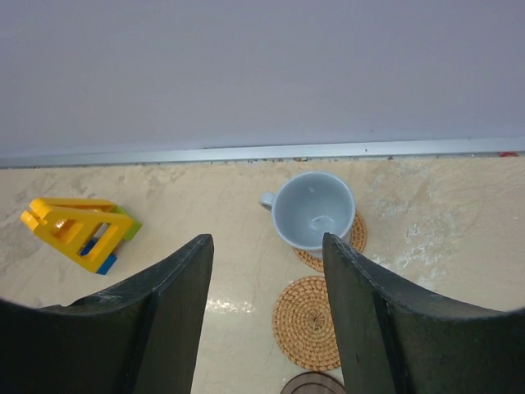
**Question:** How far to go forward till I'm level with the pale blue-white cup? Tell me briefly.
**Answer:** Something like 16.0 cm.

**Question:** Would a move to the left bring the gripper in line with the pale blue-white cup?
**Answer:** No.

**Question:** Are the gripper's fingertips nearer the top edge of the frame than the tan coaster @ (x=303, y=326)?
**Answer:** Yes.

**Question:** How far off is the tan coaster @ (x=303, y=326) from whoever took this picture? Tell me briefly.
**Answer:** About 38.7 cm.

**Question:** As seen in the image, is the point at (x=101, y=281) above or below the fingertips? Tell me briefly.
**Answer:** In the image, the point at (x=101, y=281) is below the fingertips.

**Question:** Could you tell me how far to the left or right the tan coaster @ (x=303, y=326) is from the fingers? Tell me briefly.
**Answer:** I'd say 4.3 cm right.

